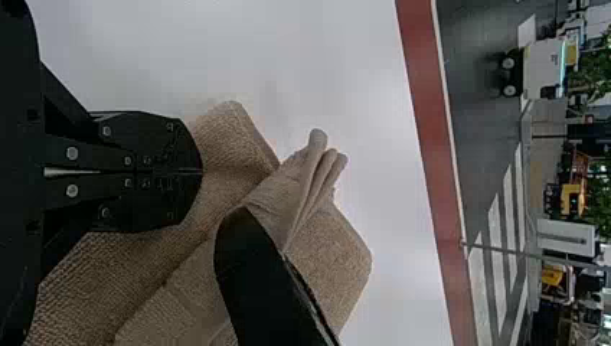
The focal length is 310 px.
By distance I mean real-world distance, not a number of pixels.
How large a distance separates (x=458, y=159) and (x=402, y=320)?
10.127 feet

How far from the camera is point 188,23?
22.8cm

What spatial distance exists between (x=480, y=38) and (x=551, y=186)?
6.11 metres

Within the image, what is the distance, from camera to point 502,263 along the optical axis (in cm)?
480.8

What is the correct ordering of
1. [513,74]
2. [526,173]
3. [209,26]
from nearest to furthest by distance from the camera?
[209,26] < [513,74] < [526,173]

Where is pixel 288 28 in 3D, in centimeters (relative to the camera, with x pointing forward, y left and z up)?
(28.1, 1.5, 13.0)

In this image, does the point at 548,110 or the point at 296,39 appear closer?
the point at 296,39

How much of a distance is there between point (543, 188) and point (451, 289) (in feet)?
21.29

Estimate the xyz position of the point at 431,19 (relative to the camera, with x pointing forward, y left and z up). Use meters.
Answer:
(2.543, -1.033, 1.250)

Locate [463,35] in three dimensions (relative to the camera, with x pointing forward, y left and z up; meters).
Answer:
(3.155, -1.606, 1.391)

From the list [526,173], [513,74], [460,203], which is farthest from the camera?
[526,173]

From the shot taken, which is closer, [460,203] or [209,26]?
[209,26]

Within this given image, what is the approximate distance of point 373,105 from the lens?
0.38 metres

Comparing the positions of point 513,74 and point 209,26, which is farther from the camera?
point 513,74

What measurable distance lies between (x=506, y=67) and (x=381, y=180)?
491.2 centimetres

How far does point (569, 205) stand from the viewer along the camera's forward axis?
729.6 centimetres

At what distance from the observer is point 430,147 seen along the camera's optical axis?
258.6 centimetres

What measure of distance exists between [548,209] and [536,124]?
2735mm

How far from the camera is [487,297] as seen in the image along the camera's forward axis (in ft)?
13.83

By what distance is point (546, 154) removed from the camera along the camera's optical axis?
25.742ft

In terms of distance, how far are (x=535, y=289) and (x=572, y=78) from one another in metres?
4.75

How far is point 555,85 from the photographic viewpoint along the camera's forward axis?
396.8 cm

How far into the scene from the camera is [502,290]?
15.924 feet
